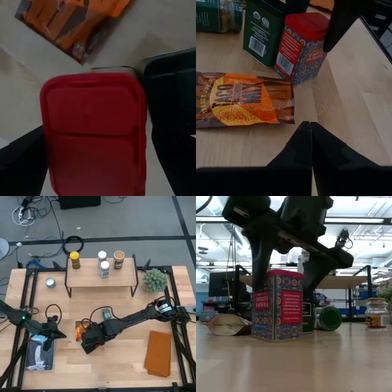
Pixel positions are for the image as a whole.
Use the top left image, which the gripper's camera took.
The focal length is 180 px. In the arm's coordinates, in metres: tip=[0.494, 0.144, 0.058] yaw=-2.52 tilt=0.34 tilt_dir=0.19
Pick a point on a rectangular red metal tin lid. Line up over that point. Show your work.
Rectangular red metal tin lid: pixel (93, 130)
Where the gripper would land: (103, 128)
Error right in the picture ≈ 0.003 m
Error up in the picture ≈ 0.010 m
Picture right, in the arm's axes = (cos(yaw), sin(yaw)) = (cos(-2.52), sin(-2.52)) = (-0.813, -0.582)
Picture up, in the arm's axes = (-sin(yaw), cos(yaw)) = (0.582, -0.813)
Move = error right · picture right + error up · picture up = 0.003 · (-0.813, -0.582) + 0.010 · (0.582, -0.813) = (0.003, -0.010) m
Goal = tip + move = (0.494, 0.144) + (0.003, -0.010) = (0.497, 0.134) m
Length of the move = √(0.003² + (-0.010)²) = 0.010 m
Lined up to begin with (within 0.02 m)? 0.010 < 0.02, so yes
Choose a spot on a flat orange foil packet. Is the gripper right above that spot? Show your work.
Flat orange foil packet: pixel (74, 19)
Where the gripper would land: (103, 128)
Error right in the picture ≈ -0.029 m
Error up in the picture ≈ 0.070 m
Picture right, in the arm's axes = (cos(yaw), sin(yaw)) = (cos(-2.52), sin(-2.52)) = (-0.813, -0.582)
Picture up, in the arm's axes = (-sin(yaw), cos(yaw)) = (0.582, -0.813)
Move = error right · picture right + error up · picture up = -0.029 · (-0.813, -0.582) + 0.070 · (0.582, -0.813) = (0.064, -0.040) m
Goal = tip + move = (0.494, 0.144) + (0.064, -0.040) = (0.558, 0.104) m
Length of the move = √(0.064² + (-0.040)²) = 0.075 m
Lined up (within 0.02 m)? 0.075 ≥ 0.02, so no
